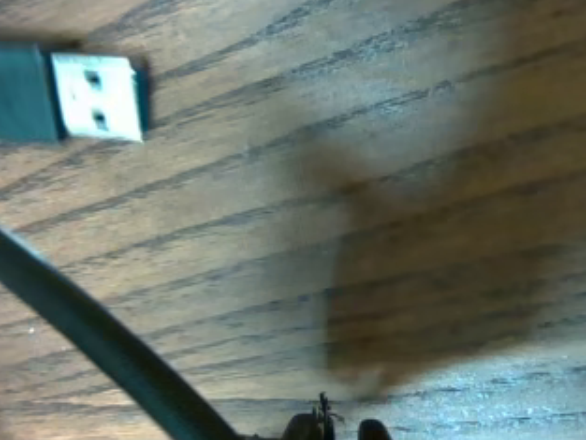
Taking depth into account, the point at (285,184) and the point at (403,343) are 1.3 inches apart.
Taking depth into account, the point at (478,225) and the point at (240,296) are 1.7 inches apart.
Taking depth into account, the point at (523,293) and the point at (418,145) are 1.1 inches apart.
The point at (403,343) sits 4.0 inches from the camera.
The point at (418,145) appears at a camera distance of 3.5 inches.
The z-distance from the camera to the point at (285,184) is 3.8 inches.
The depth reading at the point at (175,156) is 4.0 inches.
